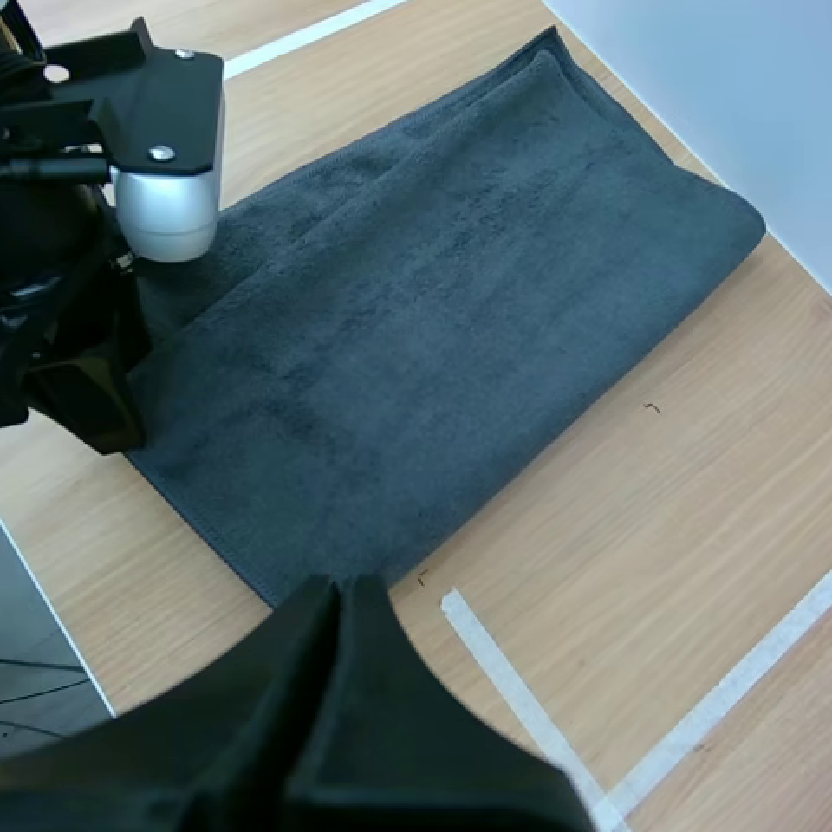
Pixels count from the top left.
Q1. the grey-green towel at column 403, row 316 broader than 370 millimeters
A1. no

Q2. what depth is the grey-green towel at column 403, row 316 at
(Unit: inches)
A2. ~14.4 inches

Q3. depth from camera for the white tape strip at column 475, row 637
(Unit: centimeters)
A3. ~31.5 centimeters

